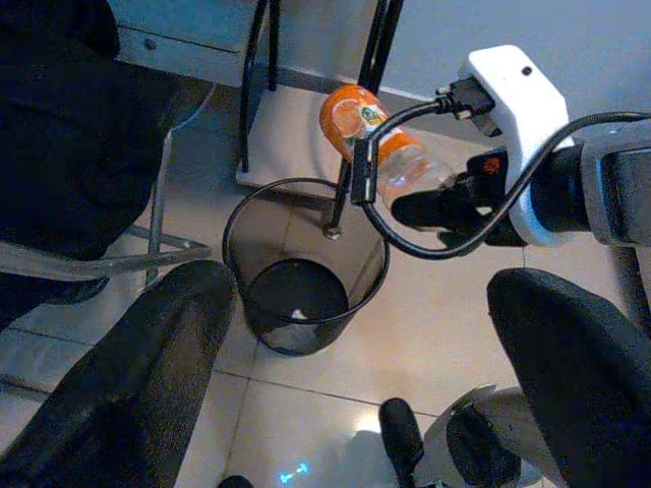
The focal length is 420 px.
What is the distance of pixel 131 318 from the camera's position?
6.9cm

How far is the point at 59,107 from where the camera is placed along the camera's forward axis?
33.9 cm

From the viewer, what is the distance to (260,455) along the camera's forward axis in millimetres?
699

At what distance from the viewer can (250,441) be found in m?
0.707

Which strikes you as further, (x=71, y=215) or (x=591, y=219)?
(x=71, y=215)

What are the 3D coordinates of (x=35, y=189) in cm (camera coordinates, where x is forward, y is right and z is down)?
(31.5, -22.7, -4.2)

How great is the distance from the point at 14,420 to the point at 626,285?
123.8 centimetres

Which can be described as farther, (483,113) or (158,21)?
(158,21)

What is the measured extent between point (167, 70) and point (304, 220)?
0.359 meters

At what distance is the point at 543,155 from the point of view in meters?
0.202

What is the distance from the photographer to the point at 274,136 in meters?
0.931

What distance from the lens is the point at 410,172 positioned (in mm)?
293

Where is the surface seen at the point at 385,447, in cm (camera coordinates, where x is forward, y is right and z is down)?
(73.2, 9.9, 36.3)

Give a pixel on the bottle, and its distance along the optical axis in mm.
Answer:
(350, 111), 351 mm

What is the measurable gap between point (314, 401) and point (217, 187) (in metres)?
0.493

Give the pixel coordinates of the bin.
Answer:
(306,183)

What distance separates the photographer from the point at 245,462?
0.691 meters

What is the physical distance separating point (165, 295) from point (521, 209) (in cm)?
18.7
